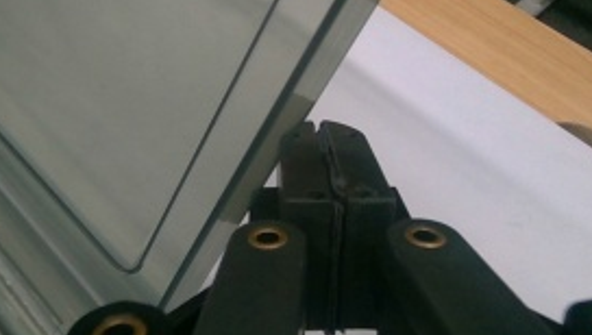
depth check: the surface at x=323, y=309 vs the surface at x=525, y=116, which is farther The surface at x=525, y=116
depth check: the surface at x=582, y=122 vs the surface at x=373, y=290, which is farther The surface at x=582, y=122
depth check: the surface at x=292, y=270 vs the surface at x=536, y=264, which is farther The surface at x=536, y=264
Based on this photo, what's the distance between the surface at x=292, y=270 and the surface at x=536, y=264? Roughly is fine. 14 centimeters
